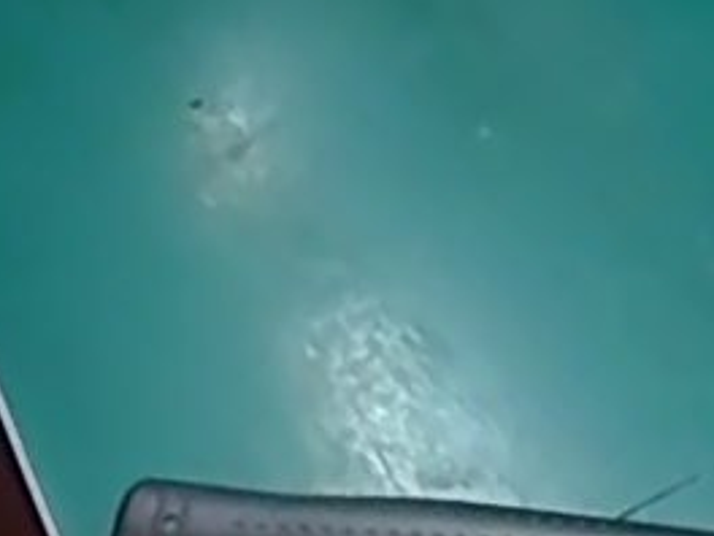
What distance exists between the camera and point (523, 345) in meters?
0.390

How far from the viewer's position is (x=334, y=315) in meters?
0.402

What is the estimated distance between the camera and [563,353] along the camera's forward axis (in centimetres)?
38.6

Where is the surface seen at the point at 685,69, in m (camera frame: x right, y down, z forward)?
(0.094, -0.057, 0.442)

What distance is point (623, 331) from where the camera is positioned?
386 mm

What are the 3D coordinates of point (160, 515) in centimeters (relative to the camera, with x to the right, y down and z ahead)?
(-4.2, 5.4, 35.4)

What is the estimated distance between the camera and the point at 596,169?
421 millimetres

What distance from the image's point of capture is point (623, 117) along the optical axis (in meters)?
0.432

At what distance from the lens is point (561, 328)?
1.281ft

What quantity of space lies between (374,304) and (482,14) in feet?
0.373

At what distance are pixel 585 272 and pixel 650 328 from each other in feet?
0.081

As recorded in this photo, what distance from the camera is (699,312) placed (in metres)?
0.387

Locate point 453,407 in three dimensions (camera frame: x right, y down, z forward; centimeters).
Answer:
(2.4, 3.4, 38.2)

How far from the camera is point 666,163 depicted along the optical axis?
16.46 inches
